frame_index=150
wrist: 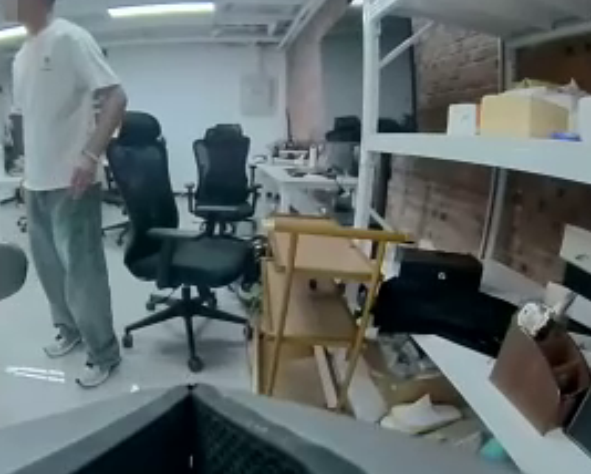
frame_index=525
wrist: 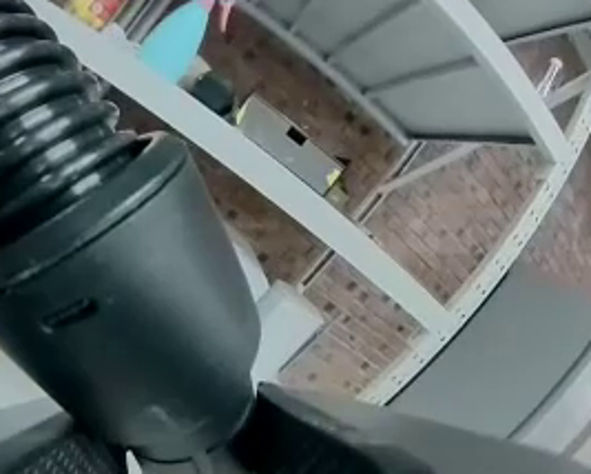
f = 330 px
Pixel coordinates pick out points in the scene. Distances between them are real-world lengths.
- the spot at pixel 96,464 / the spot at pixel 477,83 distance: 85 cm
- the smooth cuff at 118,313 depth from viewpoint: 6 cm
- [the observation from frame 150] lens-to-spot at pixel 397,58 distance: 118 cm
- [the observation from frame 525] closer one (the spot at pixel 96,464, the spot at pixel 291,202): the spot at pixel 96,464
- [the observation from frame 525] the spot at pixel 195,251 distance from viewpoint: 7 cm
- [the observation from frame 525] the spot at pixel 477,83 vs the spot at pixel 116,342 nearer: the spot at pixel 116,342
